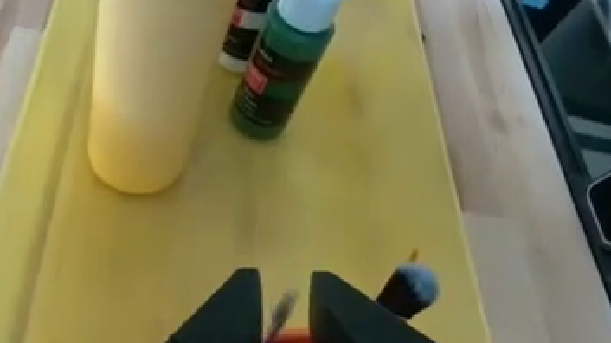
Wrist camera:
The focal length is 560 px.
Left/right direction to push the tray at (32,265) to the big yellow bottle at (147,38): right.
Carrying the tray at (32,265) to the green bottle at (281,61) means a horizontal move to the right in the frame.
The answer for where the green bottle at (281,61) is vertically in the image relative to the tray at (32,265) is up.
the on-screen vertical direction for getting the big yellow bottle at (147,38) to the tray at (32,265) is down
